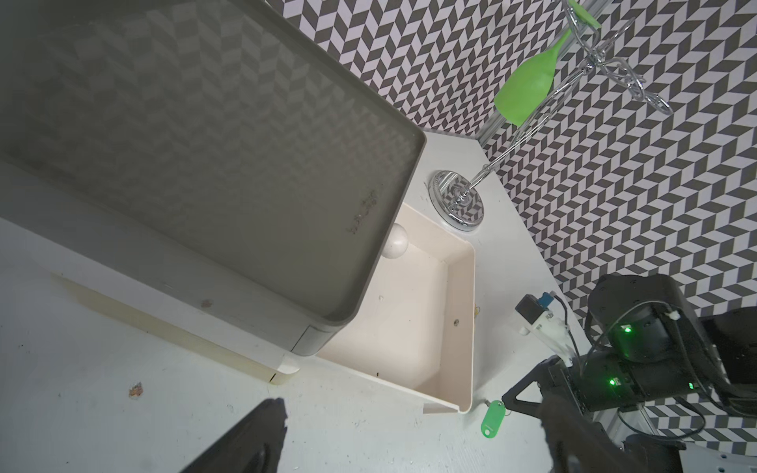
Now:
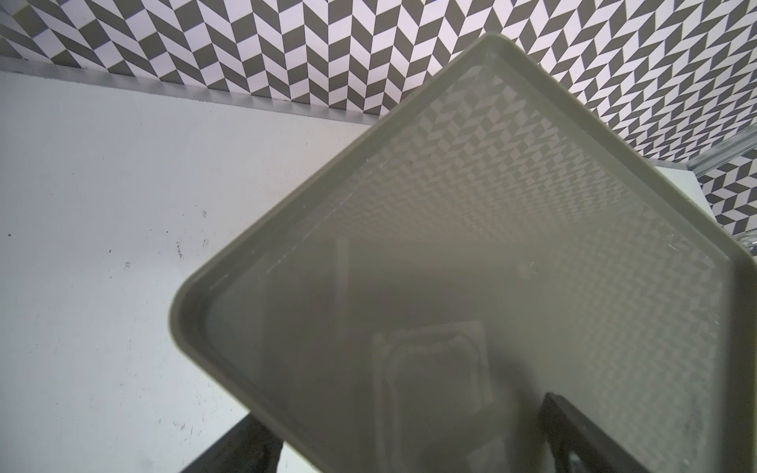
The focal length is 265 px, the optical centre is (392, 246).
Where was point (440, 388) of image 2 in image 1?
[114, 129]
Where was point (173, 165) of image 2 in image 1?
out of view
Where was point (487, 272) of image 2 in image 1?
[170, 74]
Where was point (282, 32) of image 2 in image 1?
out of view
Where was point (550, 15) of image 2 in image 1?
out of view
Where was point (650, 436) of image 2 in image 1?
[309, 175]
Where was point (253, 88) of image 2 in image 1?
out of view
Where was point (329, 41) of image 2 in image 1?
out of view
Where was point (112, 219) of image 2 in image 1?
out of view
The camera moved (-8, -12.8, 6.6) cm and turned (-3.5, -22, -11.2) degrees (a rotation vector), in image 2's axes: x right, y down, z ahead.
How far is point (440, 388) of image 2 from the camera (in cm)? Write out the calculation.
Same point in image 1: (114, 129)
Lens distortion: small, but non-square pixels can throw off triangulation
Depth ≈ 9.4 cm
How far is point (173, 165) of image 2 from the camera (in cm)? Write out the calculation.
Same point in image 1: out of view, so can't triangulate
Depth ≈ 30.0 cm
